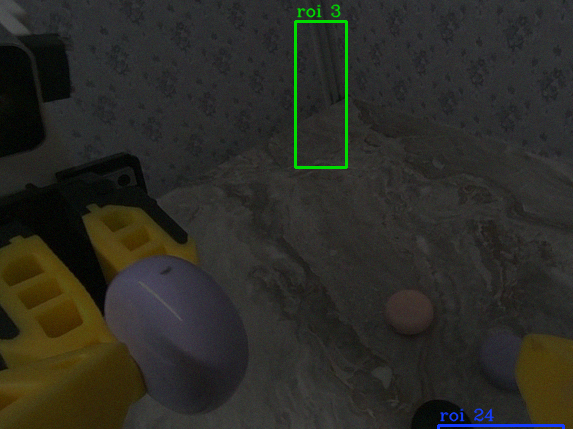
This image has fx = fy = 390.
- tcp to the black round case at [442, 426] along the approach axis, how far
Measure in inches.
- 5.3 inches
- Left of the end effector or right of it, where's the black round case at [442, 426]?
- Right
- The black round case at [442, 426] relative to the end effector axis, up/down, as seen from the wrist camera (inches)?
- 8.4 inches down
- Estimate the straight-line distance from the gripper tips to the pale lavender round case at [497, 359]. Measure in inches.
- 12.0 inches
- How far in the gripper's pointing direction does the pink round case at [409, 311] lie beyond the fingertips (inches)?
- 9.6 inches
